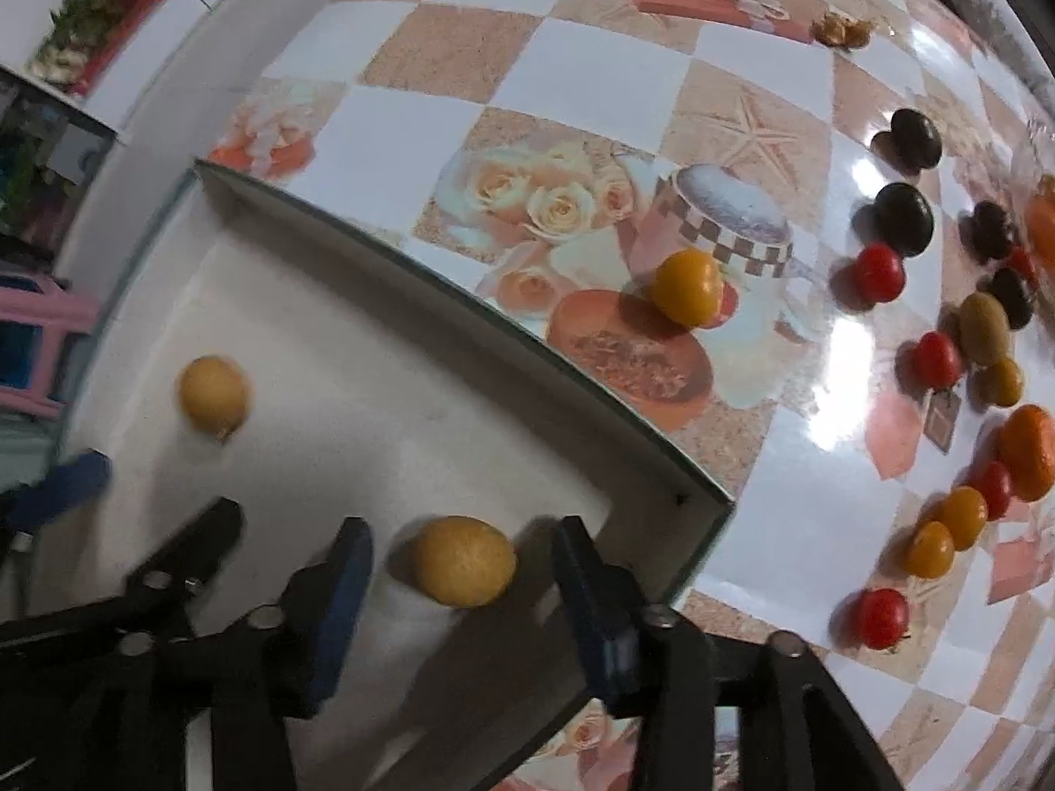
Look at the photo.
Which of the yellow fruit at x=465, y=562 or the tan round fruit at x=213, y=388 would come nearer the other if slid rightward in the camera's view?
The tan round fruit
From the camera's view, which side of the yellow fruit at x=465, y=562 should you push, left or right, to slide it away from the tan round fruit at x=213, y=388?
Left
